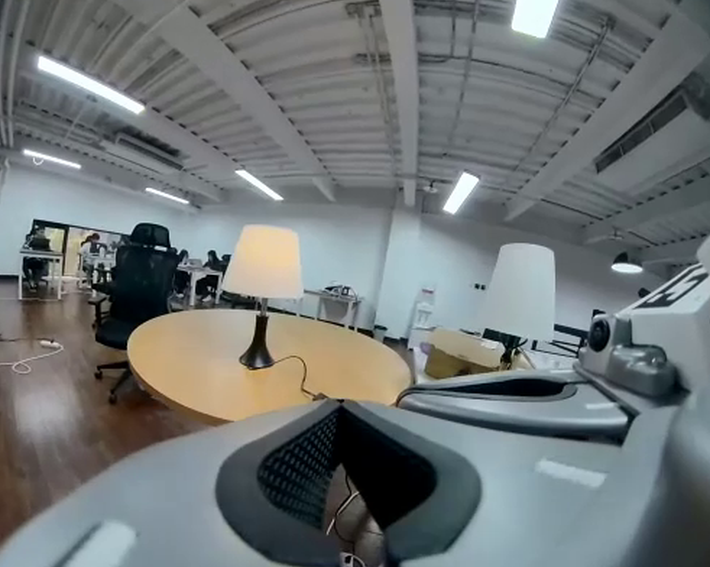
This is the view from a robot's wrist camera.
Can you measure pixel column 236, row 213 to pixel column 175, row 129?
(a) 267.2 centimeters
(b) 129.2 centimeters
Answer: (a)
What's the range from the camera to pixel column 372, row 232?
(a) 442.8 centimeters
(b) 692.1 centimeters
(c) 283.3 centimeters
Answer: (a)
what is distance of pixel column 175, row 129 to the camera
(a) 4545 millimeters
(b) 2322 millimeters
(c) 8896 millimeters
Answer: (b)
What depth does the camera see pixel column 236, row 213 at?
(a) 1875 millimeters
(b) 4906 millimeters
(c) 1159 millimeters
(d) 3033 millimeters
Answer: (b)
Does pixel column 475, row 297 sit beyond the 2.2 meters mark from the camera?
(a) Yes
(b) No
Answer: (a)
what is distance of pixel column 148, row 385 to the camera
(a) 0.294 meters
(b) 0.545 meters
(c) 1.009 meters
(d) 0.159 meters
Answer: (a)
